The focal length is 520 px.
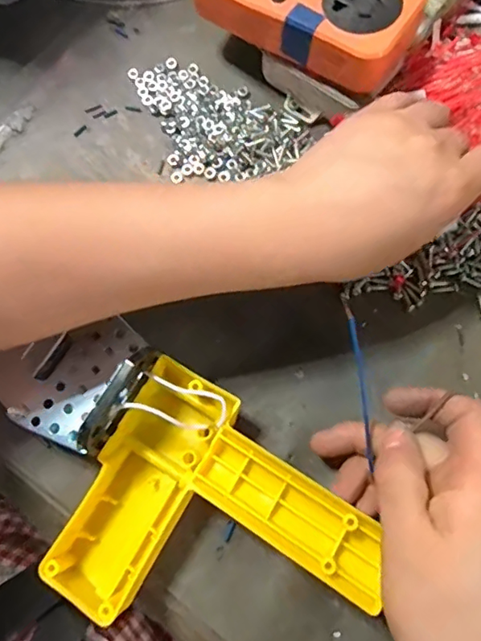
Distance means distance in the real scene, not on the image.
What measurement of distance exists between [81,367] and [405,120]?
0.200 m

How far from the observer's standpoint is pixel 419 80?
298 millimetres

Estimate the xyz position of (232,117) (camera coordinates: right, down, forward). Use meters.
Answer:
(-0.005, -0.129, 0.320)

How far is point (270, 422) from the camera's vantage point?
288mm

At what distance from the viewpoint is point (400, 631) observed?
0.210 meters

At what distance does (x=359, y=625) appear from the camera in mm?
267

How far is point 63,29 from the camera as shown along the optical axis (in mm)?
338

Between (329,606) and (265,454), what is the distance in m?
0.082

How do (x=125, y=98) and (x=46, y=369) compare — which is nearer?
(x=46, y=369)

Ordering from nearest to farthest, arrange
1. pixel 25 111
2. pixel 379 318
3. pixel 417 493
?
pixel 417 493
pixel 379 318
pixel 25 111

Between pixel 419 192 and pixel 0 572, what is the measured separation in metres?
0.309

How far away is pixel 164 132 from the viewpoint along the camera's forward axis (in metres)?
0.327

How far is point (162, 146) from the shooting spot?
1.070 ft

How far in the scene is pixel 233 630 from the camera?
0.886 ft

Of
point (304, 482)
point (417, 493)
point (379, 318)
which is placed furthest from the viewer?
point (379, 318)

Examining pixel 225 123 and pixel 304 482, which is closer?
pixel 304 482

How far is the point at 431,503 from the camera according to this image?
22.2cm

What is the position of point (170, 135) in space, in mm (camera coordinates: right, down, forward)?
(-45, -119, 325)

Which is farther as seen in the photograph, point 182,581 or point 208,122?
point 208,122

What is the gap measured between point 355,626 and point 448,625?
0.273 ft

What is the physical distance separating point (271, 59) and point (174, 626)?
0.316m

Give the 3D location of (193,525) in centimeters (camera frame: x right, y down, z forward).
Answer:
(-2.4, 10.4, 27.8)

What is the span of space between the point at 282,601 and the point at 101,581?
0.089 meters
